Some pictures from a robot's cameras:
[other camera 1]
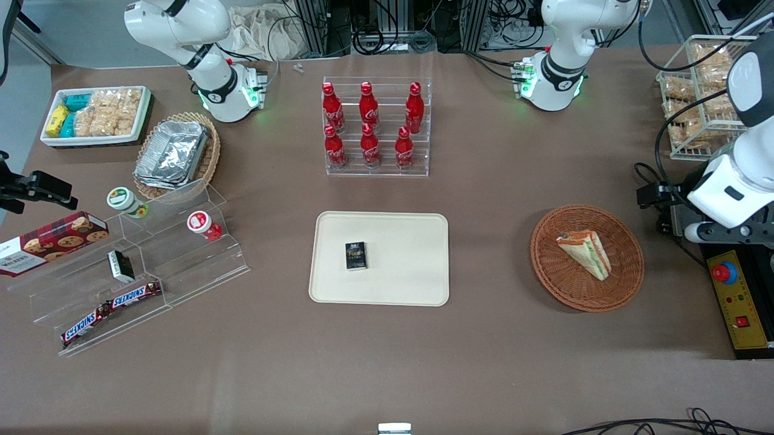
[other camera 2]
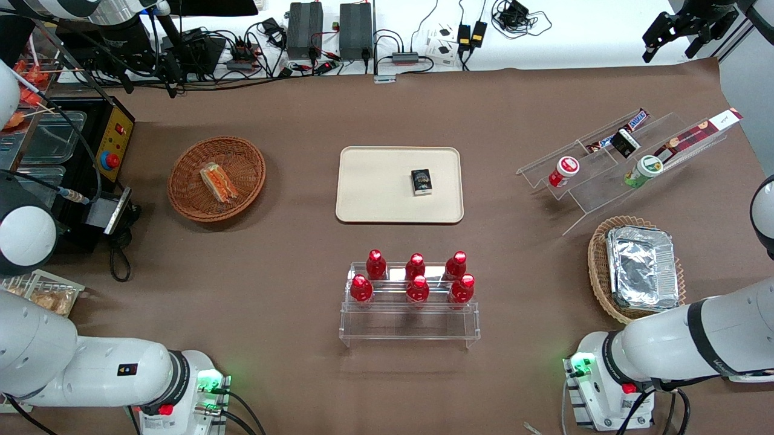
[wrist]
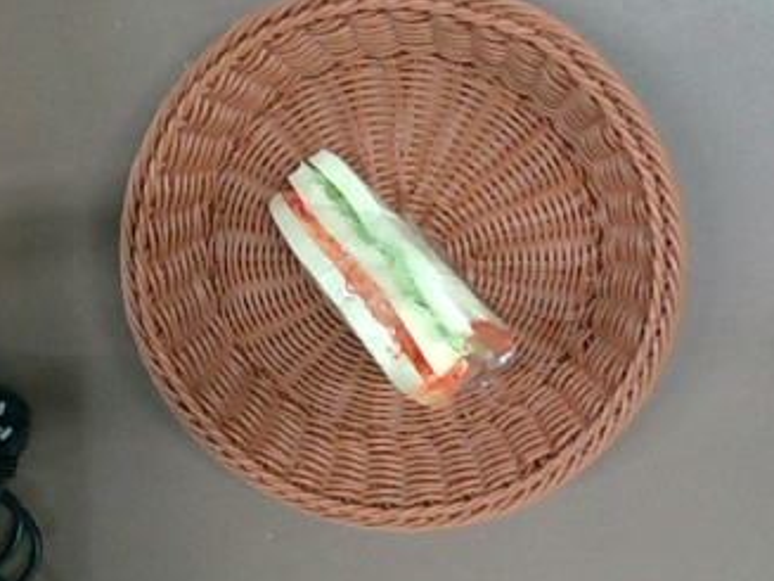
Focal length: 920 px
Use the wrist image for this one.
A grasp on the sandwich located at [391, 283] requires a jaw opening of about 5.4 centimetres.
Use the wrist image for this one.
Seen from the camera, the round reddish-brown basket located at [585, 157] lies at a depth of 48.9 centimetres.
